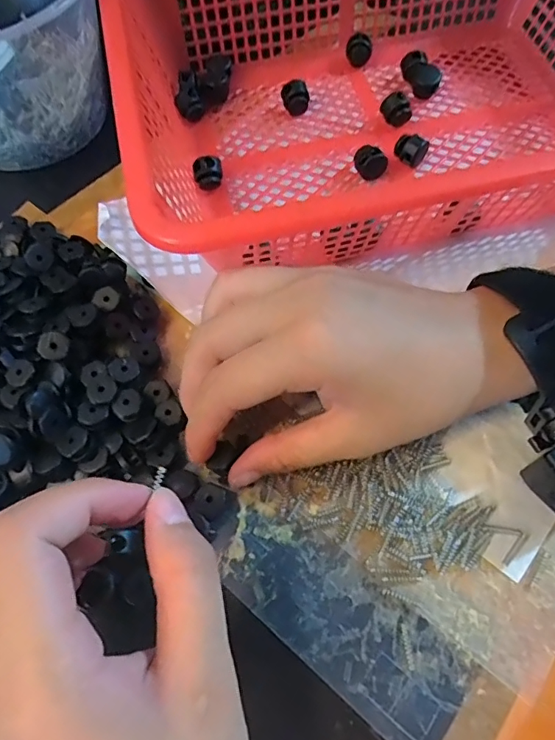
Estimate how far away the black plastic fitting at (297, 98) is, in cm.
30.5
